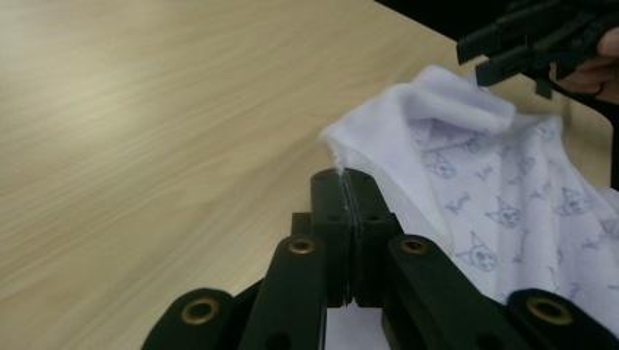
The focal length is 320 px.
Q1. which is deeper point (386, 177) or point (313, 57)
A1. Point (313, 57).

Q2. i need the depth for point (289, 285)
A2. 60 millimeters.

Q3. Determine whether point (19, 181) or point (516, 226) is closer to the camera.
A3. Point (19, 181).

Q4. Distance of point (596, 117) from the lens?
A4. 395 millimeters.

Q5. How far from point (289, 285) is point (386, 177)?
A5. 146 millimeters.

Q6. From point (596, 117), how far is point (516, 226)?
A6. 278 millimeters.

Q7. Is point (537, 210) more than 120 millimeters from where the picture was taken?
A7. Yep.

